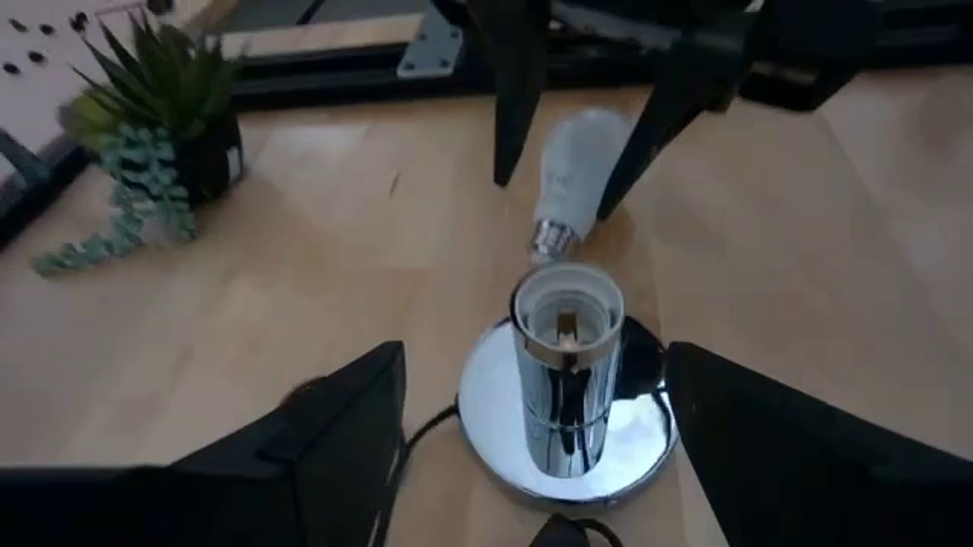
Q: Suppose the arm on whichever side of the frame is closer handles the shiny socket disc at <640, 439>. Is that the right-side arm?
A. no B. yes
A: B
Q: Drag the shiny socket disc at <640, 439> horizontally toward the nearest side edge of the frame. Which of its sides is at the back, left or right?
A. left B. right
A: A
